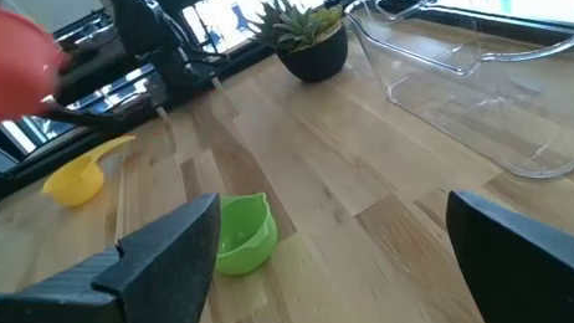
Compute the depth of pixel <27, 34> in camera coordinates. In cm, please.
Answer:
About 24.0 cm
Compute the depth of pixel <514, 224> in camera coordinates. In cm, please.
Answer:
About 8.3 cm
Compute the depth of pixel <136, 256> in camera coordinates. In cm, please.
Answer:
About 7.0 cm
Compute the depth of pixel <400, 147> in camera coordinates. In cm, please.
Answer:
About 37.6 cm
